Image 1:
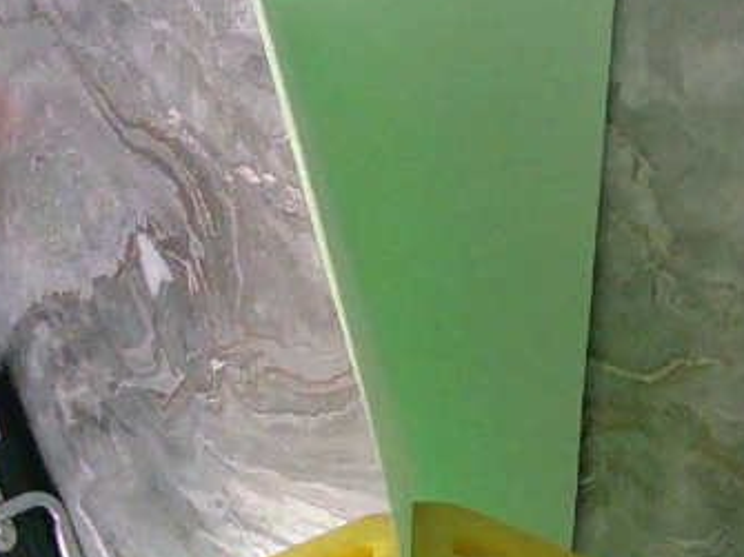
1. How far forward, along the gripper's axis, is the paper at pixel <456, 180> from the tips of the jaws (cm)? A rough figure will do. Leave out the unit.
4
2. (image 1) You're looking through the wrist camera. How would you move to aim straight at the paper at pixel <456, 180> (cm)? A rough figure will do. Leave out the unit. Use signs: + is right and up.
1, 3
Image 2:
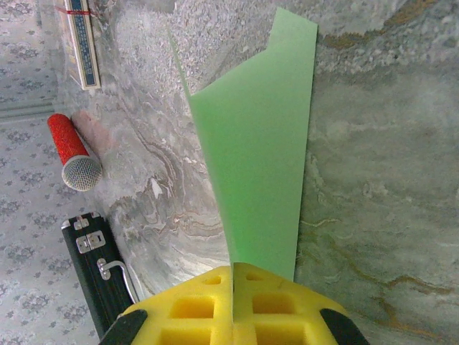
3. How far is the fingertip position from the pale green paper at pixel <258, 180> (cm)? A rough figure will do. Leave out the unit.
5
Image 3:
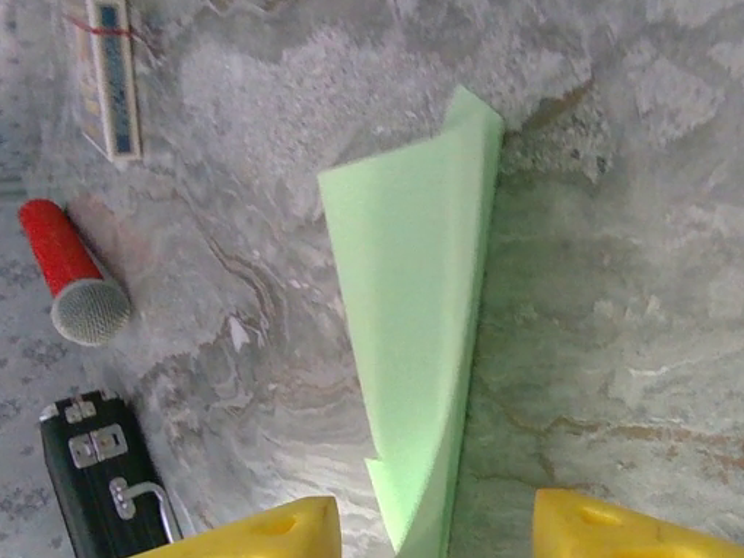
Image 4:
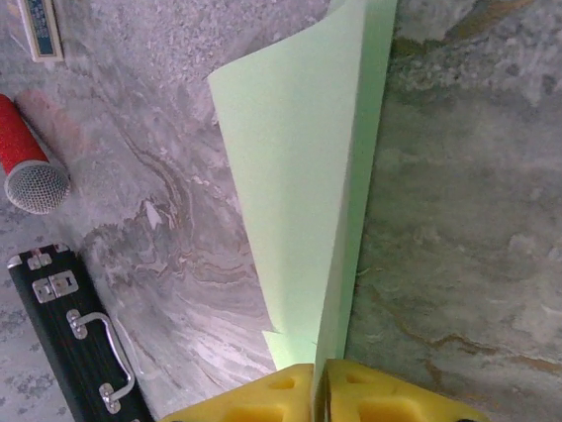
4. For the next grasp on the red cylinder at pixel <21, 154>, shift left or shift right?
left
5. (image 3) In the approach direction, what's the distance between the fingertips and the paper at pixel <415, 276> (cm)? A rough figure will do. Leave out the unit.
9
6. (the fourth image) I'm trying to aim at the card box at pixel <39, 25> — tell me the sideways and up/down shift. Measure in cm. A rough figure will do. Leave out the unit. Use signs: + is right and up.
-18, 9
